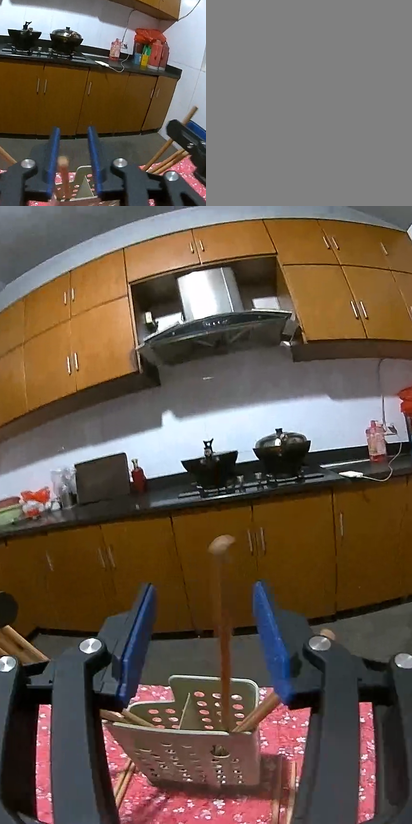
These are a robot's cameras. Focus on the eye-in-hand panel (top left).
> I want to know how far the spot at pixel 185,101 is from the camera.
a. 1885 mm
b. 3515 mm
a. 1885 mm
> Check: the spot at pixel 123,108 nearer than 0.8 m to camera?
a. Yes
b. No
b. No
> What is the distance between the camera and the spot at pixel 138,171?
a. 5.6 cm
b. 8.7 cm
b. 8.7 cm
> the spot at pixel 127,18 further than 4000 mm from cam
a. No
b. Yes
a. No
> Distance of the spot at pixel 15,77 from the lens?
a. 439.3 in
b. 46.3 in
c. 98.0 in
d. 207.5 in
b. 46.3 in
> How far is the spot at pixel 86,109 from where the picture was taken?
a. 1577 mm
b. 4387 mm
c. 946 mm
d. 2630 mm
a. 1577 mm
